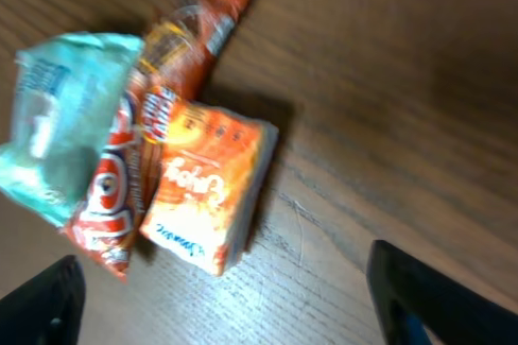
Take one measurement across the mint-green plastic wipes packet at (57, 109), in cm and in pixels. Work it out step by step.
Physical size ≈ 10.9 cm
Edges: (13, 200), (95, 34)
Size in the image = √((95 − 13)² + (200 − 34)²) = 185 px
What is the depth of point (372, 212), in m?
0.156
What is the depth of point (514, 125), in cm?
13.4
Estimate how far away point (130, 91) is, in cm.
16.9
